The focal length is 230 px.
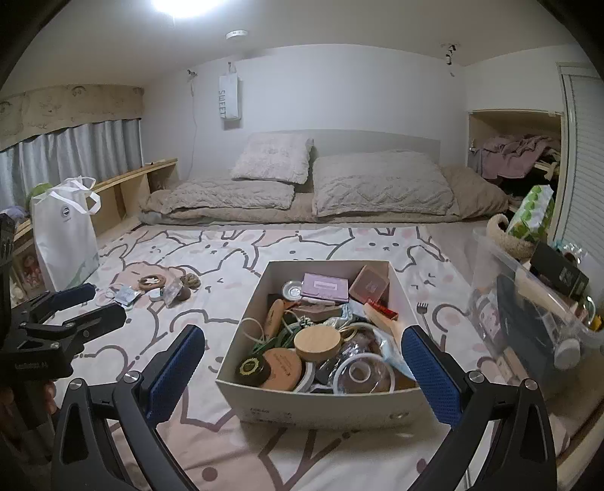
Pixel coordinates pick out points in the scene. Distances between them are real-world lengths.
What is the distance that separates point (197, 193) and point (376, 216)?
0.842 metres

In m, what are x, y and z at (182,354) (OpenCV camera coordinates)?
(-0.052, 0.040, 0.084)

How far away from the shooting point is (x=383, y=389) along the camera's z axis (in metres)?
0.258

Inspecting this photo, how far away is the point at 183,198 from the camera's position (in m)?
1.006

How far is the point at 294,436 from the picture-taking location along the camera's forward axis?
0.256 meters

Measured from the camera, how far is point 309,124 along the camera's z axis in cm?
119.3

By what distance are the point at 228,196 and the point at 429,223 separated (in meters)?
0.929

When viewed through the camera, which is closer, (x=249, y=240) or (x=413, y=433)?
(x=413, y=433)

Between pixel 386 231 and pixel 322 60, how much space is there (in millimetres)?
1065

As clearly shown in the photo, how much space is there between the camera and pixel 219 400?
310 mm

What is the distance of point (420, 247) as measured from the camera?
72.3 centimetres

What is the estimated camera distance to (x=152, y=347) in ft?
1.318

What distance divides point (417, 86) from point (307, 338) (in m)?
1.502

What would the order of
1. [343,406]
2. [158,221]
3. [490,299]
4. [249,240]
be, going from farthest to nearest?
[158,221], [249,240], [490,299], [343,406]

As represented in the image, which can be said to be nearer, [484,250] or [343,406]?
[343,406]

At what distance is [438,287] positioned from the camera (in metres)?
0.540

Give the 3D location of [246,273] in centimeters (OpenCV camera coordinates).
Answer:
(-16.7, 3.8, 66.3)

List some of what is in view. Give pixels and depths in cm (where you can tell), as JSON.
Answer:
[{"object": "clear bin", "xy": [528, 302]}, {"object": "white hanging bag", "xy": [229, 99], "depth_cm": 104.3}]
